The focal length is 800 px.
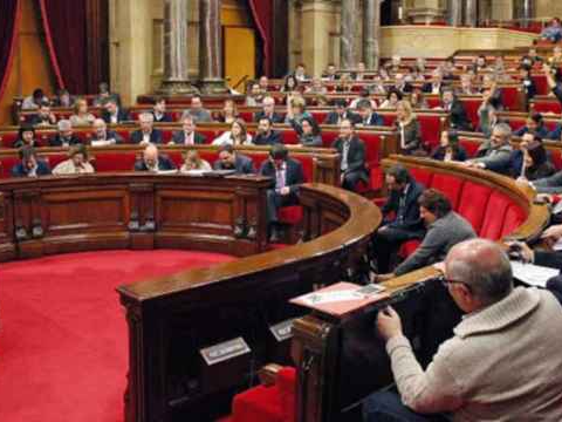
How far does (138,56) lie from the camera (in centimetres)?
1470

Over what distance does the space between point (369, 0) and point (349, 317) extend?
17.8m

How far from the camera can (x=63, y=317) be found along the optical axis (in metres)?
5.64

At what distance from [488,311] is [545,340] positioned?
17 centimetres

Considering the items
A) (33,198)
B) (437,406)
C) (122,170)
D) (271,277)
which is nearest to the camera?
(437,406)

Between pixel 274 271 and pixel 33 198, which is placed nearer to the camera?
pixel 274 271

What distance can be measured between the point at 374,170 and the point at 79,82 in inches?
307

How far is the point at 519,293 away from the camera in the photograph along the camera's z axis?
2305 mm

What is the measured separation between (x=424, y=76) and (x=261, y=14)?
4237 millimetres

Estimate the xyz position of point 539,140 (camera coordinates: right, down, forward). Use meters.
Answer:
(2.28, -0.63, 7.08)

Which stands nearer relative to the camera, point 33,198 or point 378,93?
point 33,198

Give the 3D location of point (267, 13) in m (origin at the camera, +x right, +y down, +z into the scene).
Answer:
(-0.31, -4.56, 18.40)

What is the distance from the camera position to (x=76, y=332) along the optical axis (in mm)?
5311

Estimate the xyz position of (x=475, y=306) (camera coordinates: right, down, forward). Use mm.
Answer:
(566, 277, 2324)

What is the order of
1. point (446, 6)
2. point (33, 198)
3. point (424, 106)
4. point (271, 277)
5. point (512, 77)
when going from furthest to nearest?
1. point (446, 6)
2. point (512, 77)
3. point (424, 106)
4. point (33, 198)
5. point (271, 277)

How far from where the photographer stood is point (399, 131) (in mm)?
9599

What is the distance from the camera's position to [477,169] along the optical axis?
6.56 m

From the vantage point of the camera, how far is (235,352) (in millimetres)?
3710

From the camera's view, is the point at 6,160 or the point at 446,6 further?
the point at 446,6

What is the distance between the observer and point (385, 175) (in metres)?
7.09

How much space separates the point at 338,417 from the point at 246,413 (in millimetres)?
501

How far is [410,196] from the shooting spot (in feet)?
20.7

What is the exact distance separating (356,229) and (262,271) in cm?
112
